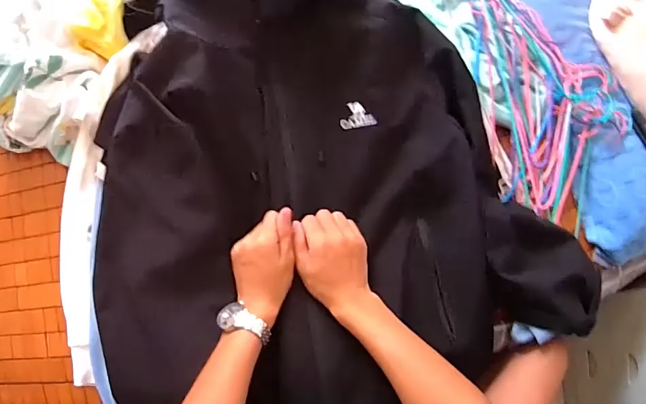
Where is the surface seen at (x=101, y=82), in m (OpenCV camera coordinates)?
(-0.340, -0.182, 0.566)

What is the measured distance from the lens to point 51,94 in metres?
0.53

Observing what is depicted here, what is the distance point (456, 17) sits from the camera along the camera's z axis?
668 mm

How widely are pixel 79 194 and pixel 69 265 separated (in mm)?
109

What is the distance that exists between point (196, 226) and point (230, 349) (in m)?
0.16

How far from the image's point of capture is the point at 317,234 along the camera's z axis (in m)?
0.53

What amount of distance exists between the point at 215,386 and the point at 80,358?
0.858ft

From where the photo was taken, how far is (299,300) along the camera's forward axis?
53.3 centimetres

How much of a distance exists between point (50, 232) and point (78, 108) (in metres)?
0.21

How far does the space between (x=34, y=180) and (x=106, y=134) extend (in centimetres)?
18.0

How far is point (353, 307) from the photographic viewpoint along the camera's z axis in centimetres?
50.2

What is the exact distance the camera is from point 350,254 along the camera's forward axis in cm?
53.1

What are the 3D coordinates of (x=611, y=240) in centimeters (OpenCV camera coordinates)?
(52.8, 8.4, 62.8)

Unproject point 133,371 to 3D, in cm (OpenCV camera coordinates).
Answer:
(-24.0, 23.1, 48.3)

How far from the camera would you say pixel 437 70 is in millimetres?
567

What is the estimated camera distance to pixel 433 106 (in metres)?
0.57

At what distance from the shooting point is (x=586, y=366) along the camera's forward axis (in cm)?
90.4

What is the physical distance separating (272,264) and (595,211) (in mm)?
559
